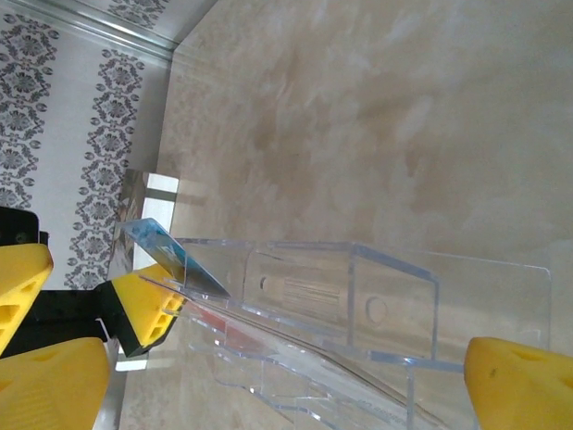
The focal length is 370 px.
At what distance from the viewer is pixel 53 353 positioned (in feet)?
0.26

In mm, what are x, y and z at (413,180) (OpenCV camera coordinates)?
(63, -17, 182)

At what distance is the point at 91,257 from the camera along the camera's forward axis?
2.007 feet

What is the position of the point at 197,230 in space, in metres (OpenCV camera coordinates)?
(-0.101, 0.017, 0.413)

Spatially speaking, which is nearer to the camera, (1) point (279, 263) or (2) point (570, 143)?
(2) point (570, 143)

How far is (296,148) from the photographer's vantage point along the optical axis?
0.27 meters

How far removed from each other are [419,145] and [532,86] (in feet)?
0.17

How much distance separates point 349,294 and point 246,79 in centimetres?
25.3

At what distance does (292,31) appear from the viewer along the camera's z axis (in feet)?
0.99

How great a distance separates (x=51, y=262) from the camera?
0.17m

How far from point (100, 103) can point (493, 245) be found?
645mm

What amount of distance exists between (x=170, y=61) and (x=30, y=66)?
0.716ft

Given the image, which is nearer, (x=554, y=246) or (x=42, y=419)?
(x=42, y=419)

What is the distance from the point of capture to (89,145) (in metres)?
0.60

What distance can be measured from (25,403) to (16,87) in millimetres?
644

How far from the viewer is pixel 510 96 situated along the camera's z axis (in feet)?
0.49

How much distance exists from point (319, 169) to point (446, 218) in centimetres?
10.0

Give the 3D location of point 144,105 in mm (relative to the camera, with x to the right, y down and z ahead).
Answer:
(-255, -197, 653)

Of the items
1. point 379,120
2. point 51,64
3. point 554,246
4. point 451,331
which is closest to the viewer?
point 554,246

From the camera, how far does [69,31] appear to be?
0.58 m

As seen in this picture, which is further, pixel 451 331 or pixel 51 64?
pixel 51 64

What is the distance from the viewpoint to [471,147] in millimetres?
159

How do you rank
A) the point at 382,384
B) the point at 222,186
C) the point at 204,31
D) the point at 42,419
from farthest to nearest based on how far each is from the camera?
the point at 204,31
the point at 222,186
the point at 382,384
the point at 42,419
